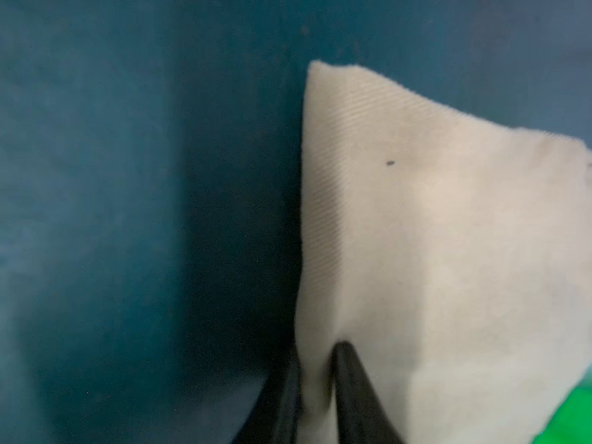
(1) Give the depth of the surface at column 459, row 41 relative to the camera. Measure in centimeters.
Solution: 11 cm
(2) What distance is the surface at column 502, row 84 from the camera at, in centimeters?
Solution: 13 cm
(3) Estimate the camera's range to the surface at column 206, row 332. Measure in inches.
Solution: 3 in
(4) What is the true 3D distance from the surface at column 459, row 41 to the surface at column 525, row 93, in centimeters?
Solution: 8 cm
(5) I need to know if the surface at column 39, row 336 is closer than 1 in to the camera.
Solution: no
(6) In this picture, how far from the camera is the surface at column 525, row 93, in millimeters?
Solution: 151 mm
